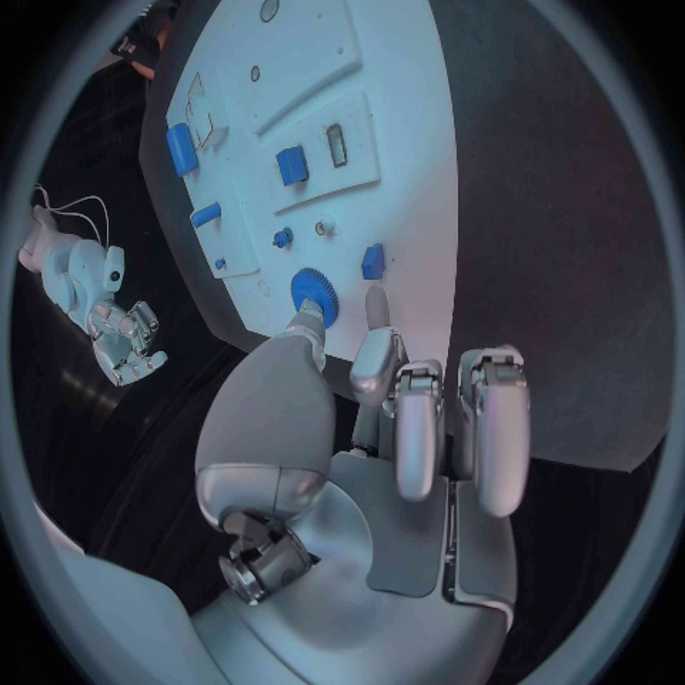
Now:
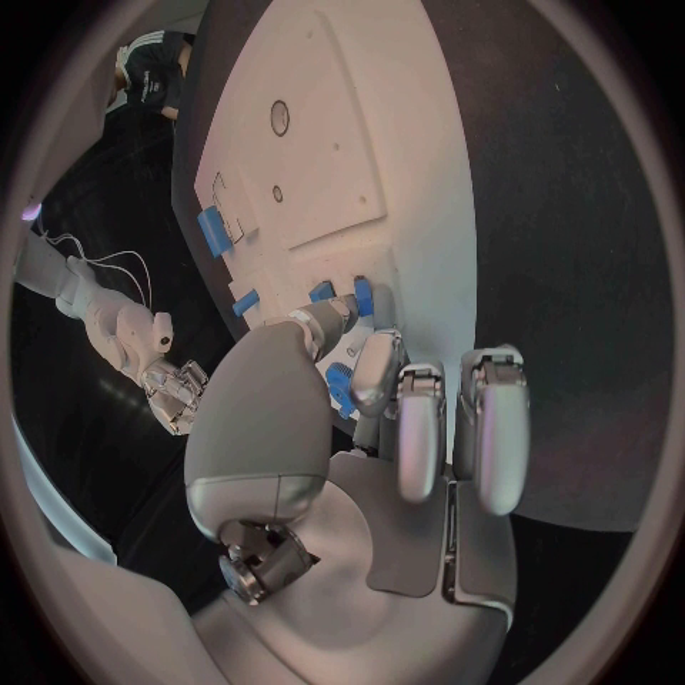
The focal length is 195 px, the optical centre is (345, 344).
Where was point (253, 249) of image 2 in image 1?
[220, 155]
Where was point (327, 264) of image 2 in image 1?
[299, 126]
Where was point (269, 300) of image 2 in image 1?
[231, 212]
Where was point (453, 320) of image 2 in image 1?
[440, 167]
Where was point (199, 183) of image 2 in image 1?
[171, 108]
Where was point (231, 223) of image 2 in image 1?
[201, 125]
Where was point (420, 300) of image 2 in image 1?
[402, 149]
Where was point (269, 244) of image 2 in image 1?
[237, 139]
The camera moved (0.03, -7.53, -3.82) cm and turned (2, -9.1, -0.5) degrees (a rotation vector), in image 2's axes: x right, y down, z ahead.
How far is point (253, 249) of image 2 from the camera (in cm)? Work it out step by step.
Match in image 1: (220, 155)
Lens distortion: too large to triangulate
Depth by eye ≈ 22.2 cm
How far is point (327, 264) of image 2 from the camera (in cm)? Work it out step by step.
Match in image 1: (299, 126)
Lens distortion: too large to triangulate
Depth by eye ≈ 16.2 cm
